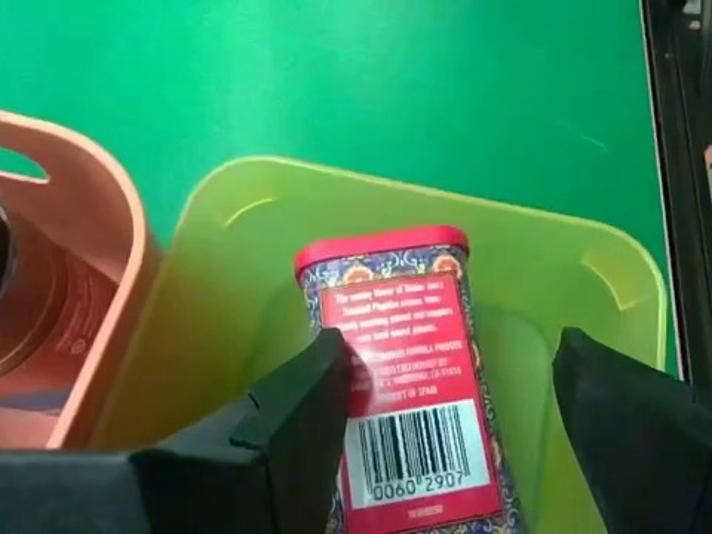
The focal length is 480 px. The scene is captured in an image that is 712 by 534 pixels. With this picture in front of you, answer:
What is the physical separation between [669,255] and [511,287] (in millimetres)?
81

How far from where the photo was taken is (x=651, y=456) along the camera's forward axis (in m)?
0.064

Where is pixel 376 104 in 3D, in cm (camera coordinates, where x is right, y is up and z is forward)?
(1.0, 7.5, 22.2)

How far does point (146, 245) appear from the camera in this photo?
0.364 feet

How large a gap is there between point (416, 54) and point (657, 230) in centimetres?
13.9

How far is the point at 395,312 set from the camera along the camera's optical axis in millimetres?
114

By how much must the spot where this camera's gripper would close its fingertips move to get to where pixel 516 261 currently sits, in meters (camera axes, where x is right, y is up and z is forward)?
(0.031, 0.022, 0.044)

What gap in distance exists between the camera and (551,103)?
8.60 inches

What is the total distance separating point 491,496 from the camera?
0.100 m

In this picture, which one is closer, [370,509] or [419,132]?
[370,509]

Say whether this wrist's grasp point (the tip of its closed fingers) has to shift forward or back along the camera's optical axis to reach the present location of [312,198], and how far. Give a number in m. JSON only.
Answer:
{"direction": "forward", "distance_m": 0.037}

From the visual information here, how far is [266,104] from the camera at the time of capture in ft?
0.736

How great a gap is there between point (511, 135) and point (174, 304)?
15.9 centimetres

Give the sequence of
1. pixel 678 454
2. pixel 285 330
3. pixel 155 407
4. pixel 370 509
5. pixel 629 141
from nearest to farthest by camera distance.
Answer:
pixel 678 454, pixel 370 509, pixel 155 407, pixel 285 330, pixel 629 141

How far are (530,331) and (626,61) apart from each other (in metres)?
0.150

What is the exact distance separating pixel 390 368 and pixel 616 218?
0.142 m

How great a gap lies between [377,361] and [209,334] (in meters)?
0.074

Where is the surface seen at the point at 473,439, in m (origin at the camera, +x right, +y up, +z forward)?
(0.026, -0.038, 0.104)

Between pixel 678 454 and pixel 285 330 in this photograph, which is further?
pixel 285 330

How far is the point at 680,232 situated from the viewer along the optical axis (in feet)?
0.633

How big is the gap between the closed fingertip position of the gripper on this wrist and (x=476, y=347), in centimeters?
1.0

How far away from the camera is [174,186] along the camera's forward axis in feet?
0.691

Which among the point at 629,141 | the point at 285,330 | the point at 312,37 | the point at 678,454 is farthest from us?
the point at 312,37

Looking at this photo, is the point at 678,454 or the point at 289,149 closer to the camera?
the point at 678,454

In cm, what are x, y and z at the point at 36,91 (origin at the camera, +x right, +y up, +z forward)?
(-14.3, 7.9, 23.1)

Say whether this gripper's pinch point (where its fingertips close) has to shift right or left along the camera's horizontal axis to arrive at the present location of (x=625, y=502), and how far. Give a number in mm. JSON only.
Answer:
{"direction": "right", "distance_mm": 21}

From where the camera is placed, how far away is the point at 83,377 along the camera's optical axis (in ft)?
0.332
